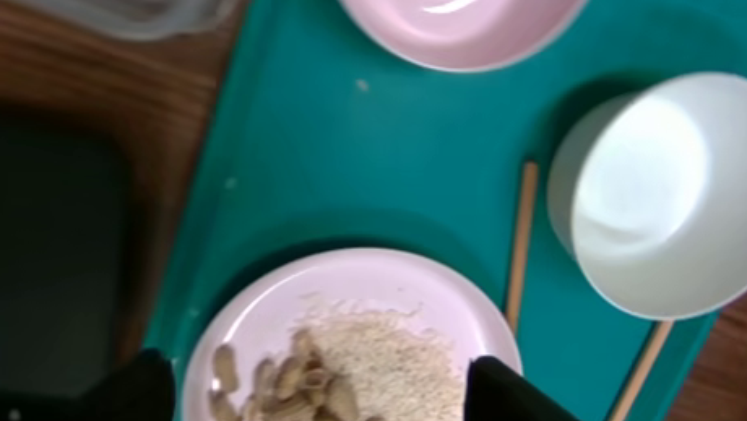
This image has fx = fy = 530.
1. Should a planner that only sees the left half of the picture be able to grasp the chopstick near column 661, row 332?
no
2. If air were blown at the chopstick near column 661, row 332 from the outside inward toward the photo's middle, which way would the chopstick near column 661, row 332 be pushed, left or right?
left
